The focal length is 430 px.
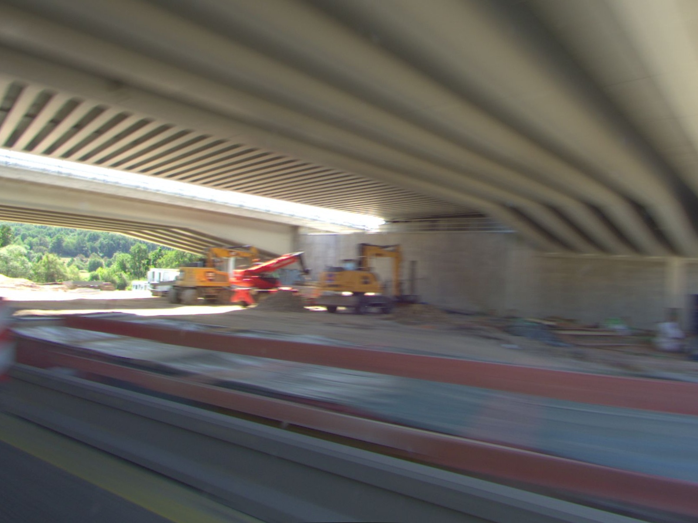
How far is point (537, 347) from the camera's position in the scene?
15813mm

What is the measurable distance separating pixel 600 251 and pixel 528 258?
161 inches

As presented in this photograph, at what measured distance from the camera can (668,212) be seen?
57.7 ft

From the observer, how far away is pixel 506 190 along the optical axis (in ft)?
59.4

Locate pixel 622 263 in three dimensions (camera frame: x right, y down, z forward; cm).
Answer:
(1605, 13, 2516)

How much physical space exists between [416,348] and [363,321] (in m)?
7.31

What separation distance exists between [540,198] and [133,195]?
24349 mm

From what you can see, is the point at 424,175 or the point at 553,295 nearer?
the point at 424,175

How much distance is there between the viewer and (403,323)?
19017 mm

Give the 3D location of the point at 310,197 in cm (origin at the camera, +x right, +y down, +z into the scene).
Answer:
(-256, -409, 2844)

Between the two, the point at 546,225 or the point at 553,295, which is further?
the point at 553,295

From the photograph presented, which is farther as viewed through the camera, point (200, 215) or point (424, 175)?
point (200, 215)

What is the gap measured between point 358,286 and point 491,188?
9436 millimetres

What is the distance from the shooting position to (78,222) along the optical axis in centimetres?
3373

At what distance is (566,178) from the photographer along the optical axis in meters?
13.4

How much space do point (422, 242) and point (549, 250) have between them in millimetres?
8824

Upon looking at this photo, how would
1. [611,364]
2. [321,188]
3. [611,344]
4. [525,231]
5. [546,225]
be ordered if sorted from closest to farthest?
[611,364] → [611,344] → [546,225] → [525,231] → [321,188]

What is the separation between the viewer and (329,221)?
41570 millimetres

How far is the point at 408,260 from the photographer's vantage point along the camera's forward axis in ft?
106

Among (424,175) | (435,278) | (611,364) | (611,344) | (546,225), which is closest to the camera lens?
(424,175)

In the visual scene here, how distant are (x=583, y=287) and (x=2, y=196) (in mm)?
34519

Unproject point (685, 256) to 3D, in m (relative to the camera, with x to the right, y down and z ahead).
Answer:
(18.44, -0.25, 23.49)

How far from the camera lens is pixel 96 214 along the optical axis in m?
27.6
